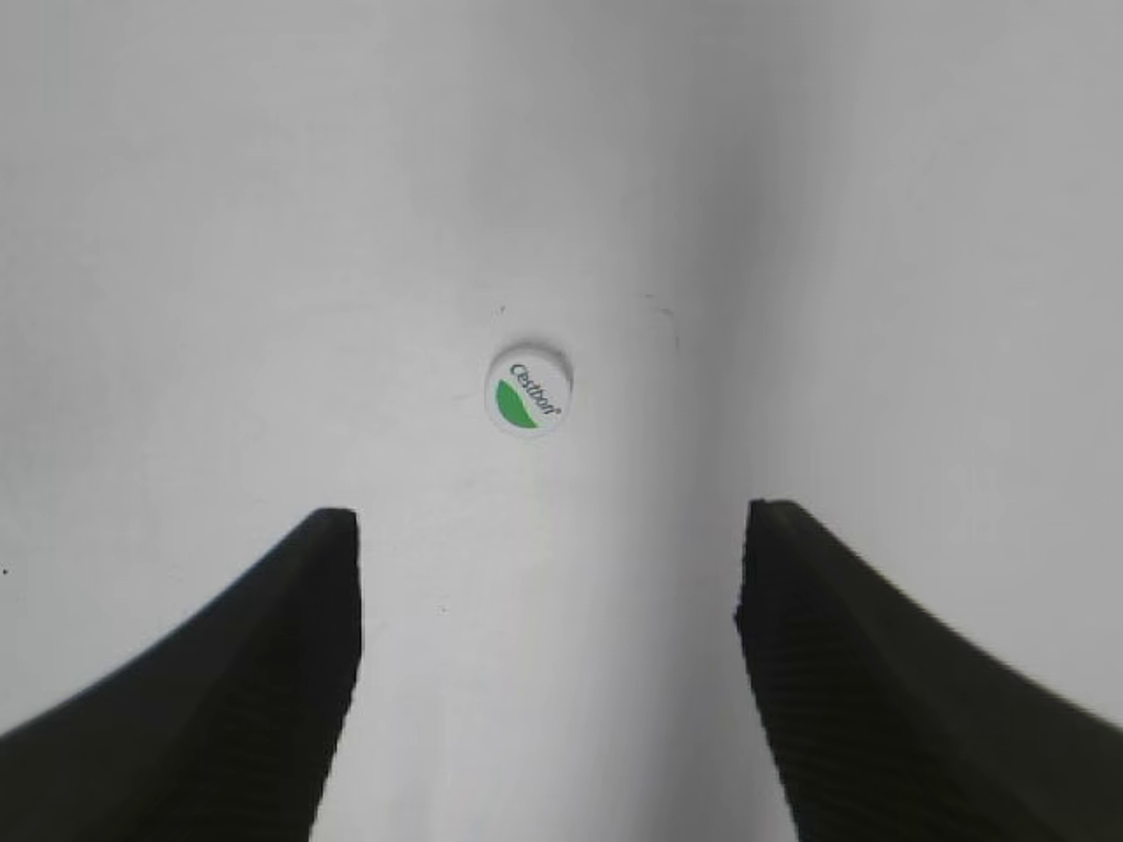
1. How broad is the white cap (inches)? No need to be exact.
1 inch
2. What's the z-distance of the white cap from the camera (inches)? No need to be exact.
12 inches
